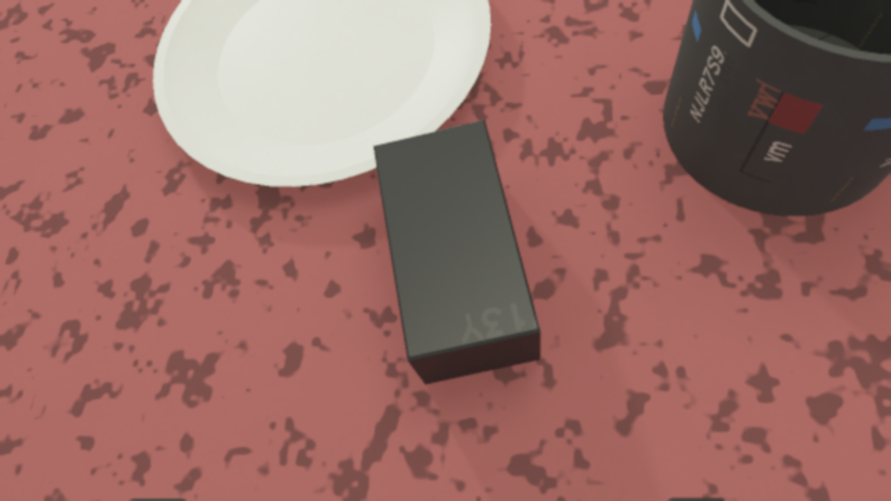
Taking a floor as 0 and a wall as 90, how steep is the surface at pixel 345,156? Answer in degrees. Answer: 24
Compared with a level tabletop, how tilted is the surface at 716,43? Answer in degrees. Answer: 90
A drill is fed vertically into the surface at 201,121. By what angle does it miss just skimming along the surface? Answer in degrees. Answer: 66
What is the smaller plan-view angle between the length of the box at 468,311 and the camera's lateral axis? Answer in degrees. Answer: 79
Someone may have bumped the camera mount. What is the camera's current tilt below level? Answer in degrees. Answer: 64
